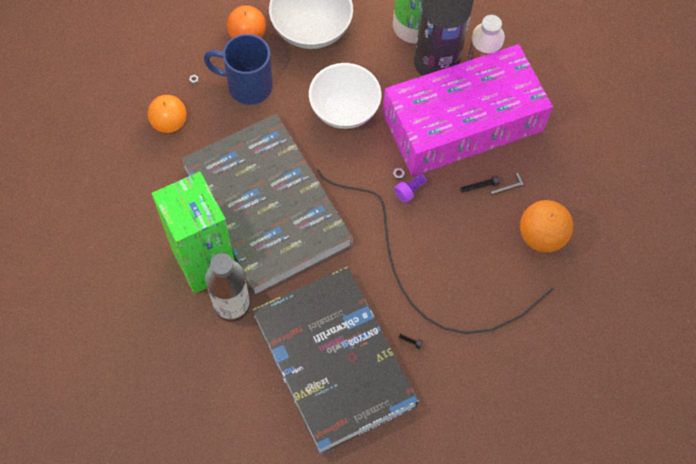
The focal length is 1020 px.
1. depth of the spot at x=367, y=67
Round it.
Around 1.7 m.
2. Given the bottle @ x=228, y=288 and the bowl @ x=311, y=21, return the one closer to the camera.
The bottle.
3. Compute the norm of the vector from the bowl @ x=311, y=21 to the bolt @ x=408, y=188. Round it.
Around 0.4 m.
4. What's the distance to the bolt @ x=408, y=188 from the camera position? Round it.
Around 1.6 m.
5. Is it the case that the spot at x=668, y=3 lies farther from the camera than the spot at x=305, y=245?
Yes.
